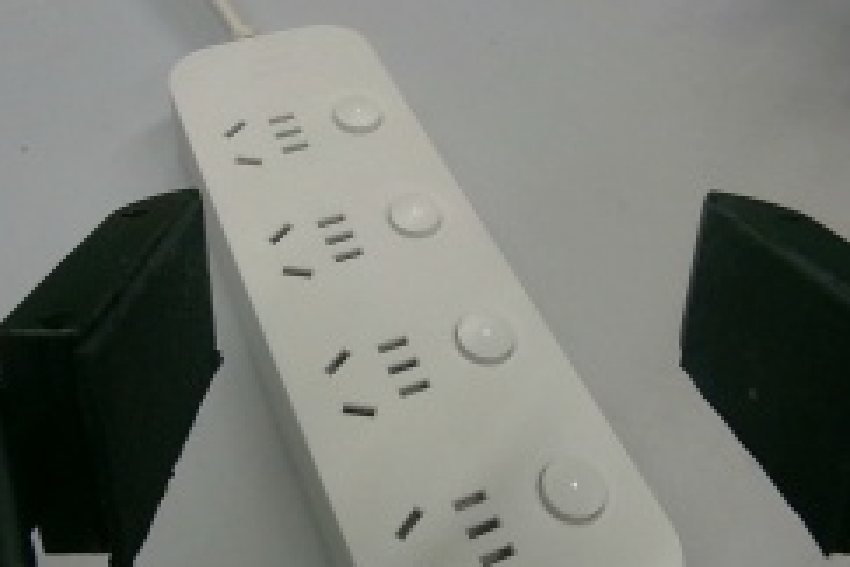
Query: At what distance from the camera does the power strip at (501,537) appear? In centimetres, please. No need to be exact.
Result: 16 cm
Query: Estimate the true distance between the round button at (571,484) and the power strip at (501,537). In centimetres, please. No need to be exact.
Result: 2 cm
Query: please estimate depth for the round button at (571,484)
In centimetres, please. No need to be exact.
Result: 17 cm
